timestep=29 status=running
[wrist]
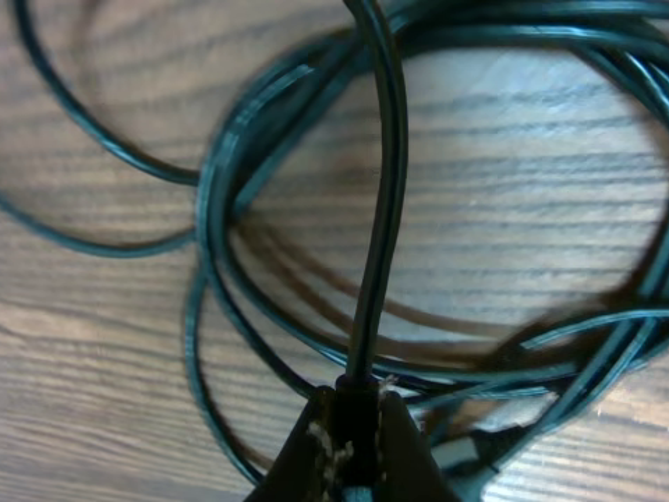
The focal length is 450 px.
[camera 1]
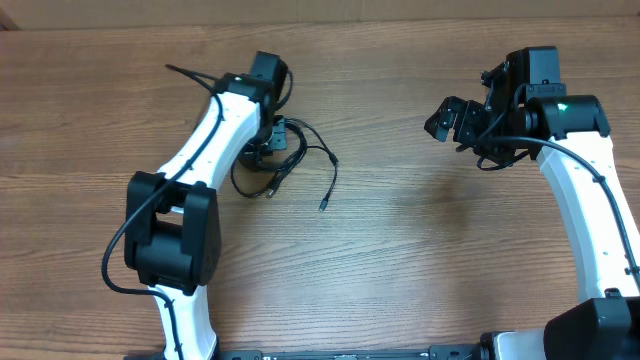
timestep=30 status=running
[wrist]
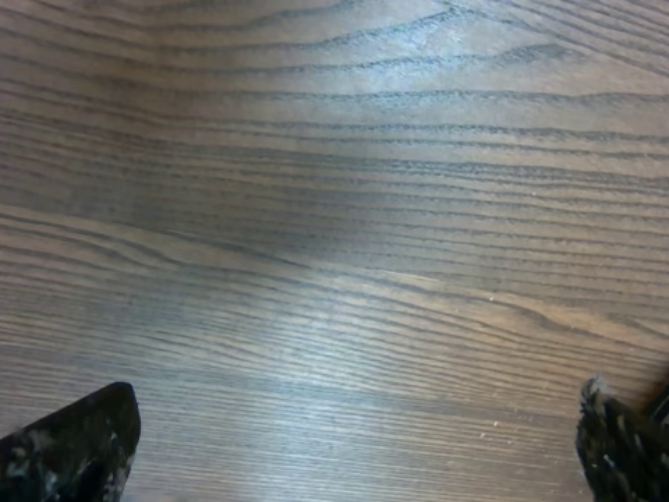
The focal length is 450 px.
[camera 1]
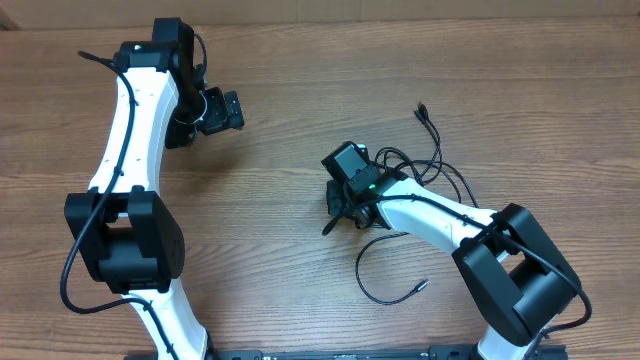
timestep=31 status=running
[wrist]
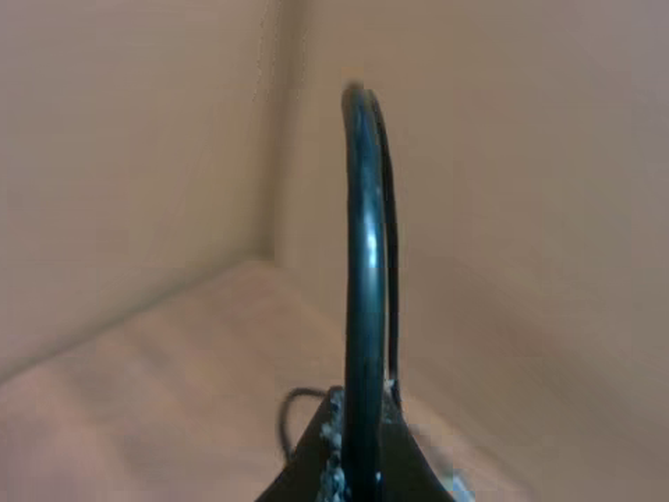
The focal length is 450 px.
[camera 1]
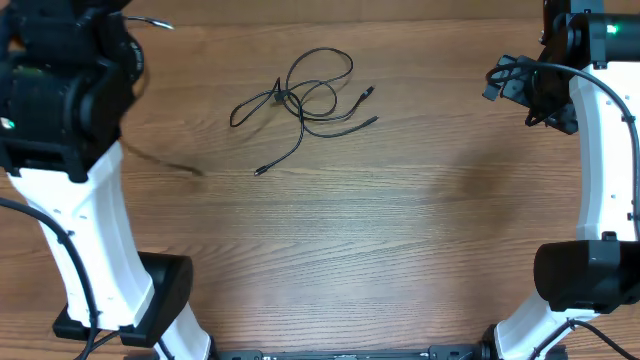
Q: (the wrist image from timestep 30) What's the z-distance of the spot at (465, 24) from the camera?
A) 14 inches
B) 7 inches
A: B)
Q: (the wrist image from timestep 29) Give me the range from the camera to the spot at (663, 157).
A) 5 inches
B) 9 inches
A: A)
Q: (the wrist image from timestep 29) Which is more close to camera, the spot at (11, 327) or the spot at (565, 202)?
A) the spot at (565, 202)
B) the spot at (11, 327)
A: A)
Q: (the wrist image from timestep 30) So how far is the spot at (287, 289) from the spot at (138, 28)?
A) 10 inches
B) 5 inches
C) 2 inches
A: B)
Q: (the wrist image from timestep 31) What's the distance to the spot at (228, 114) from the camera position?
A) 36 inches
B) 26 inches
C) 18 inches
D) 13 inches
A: B)
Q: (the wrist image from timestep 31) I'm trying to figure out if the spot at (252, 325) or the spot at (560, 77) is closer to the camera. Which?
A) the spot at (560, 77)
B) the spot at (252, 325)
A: A)
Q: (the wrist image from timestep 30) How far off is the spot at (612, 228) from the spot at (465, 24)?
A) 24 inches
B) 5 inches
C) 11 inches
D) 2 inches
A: B)
